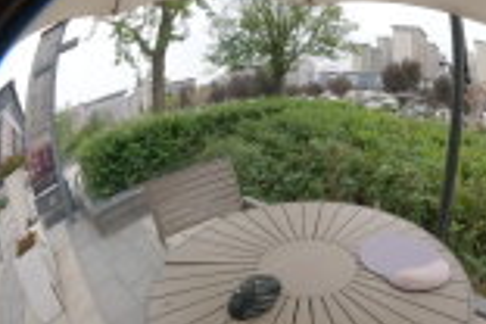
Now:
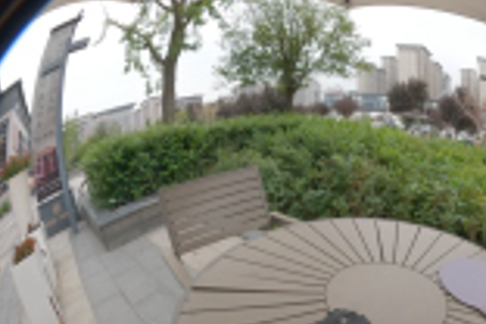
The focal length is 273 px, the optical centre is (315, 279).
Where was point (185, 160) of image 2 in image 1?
[174, 148]
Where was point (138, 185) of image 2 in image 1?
[130, 174]
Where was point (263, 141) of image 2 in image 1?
[247, 128]
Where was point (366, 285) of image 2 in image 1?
[292, 257]
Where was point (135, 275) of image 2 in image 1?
[129, 258]
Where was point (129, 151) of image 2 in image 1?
[120, 142]
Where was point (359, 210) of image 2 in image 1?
[334, 191]
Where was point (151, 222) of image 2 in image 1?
[142, 209]
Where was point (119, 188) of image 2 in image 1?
[113, 178]
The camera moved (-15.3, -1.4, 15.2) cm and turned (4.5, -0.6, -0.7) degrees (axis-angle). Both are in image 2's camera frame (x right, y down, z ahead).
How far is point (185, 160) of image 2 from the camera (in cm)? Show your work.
Same point in image 1: (174, 148)
Lens distortion: too large to triangulate
Depth by eye ~ 300.6 cm
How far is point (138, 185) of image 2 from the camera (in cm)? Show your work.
Same point in image 1: (130, 174)
Lens distortion: too large to triangulate
Depth by eye ~ 264.5 cm
